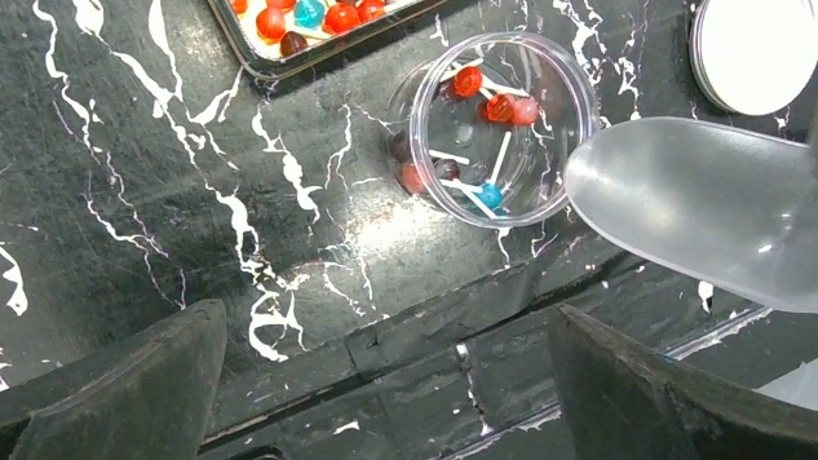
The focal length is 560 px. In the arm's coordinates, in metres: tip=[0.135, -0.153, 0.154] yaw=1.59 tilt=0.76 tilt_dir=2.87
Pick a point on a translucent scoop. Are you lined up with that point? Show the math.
Translucent scoop: at (698, 191)
Spot straight below the gripper: (314, 240)
Error right in the picture ≈ 0.116 m
Error up in the picture ≈ 0.031 m
Picture right, in the arm's axes = (cos(yaw), sin(yaw)) = (cos(1.59), sin(1.59)) = (-0.019, 1.000)
Picture up, in the arm's axes = (-sin(yaw), cos(yaw)) = (-1.000, -0.019)
Move = error right * picture right + error up * picture up = 0.116 * (-0.019, 1.000) + 0.031 * (-1.000, -0.019) = (-0.033, 0.115) m
Goal = tip + move = (0.135, -0.153) + (-0.033, 0.115) = (0.102, -0.038) m
Length of the move = sqrt((-0.033)^2 + 0.115^2) = 0.120 m
Lined up (within 0.02 m)? 0.120 >= 0.02, so no
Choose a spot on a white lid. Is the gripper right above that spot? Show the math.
White lid: at (759, 39)
Spot straight below the gripper: (314, 240)
Error right in the picture ≈ 0.258 m
Error up in the picture ≈ 0.112 m
Picture right, in the arm's axes = (cos(yaw), sin(yaw)) = (cos(1.59), sin(1.59)) = (-0.019, 1.000)
Picture up, in the arm's axes = (-sin(yaw), cos(yaw)) = (-1.000, -0.019)
Move = error right * picture right + error up * picture up = 0.258 * (-0.019, 1.000) + 0.112 * (-1.000, -0.019) = (-0.117, 0.256) m
Goal = tip + move = (0.135, -0.153) + (-0.117, 0.256) = (0.018, 0.103) m
Length of the move = sqrt((-0.117)^2 + 0.256^2) = 0.281 m
Lined up (within 0.02 m)? 0.281 >= 0.02, so no
